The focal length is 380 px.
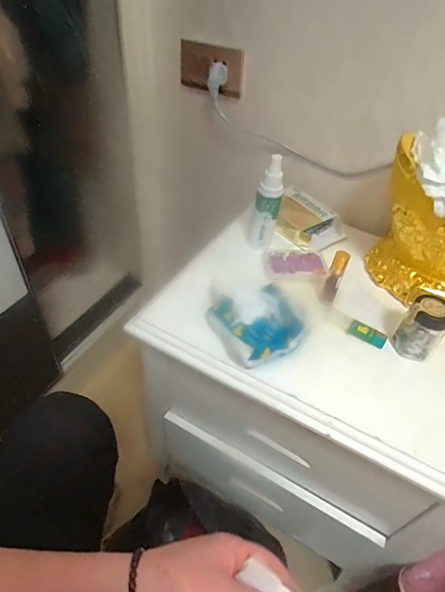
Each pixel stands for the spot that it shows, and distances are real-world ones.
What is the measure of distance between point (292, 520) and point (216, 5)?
3.113ft

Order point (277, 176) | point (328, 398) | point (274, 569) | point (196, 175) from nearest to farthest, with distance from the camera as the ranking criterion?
point (274, 569)
point (328, 398)
point (277, 176)
point (196, 175)

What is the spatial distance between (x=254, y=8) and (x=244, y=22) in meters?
0.02

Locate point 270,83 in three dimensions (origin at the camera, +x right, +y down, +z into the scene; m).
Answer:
(0.080, -0.352, 0.634)

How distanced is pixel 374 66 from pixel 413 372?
0.44 m

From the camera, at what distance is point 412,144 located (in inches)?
19.98

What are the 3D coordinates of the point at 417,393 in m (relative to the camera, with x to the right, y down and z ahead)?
(0.232, 0.116, 0.457)

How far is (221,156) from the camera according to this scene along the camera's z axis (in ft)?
3.45

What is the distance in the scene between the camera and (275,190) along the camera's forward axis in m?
0.55

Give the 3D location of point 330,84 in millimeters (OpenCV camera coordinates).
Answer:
(169, -329, 598)

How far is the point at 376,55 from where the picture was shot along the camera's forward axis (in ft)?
1.81

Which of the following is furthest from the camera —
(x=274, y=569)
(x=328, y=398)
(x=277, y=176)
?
(x=277, y=176)

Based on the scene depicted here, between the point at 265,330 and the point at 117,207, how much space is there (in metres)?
0.59

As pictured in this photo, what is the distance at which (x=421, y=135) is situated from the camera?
0.52 metres

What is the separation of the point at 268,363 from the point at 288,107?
44.2cm

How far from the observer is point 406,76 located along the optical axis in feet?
1.81

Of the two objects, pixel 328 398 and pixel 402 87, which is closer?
pixel 328 398

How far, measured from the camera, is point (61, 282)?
103.0 centimetres

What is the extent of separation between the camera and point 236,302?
0.48 metres

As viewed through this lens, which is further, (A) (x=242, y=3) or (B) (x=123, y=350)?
(B) (x=123, y=350)

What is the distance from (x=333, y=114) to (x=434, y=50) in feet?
0.51

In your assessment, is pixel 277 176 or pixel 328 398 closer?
pixel 328 398

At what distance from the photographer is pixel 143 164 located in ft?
2.82
